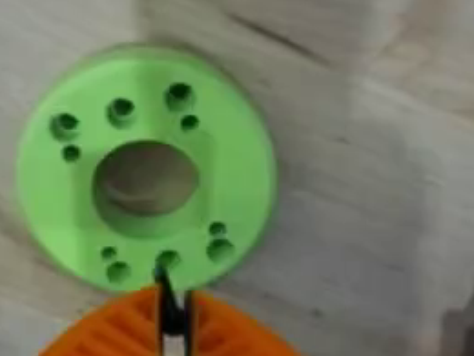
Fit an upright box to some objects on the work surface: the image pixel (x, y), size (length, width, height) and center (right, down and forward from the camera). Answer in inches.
1. green plastic object: [113, 101], [3.4, 3.3, 0.8], [-1.2, -0.1, 9.1] in

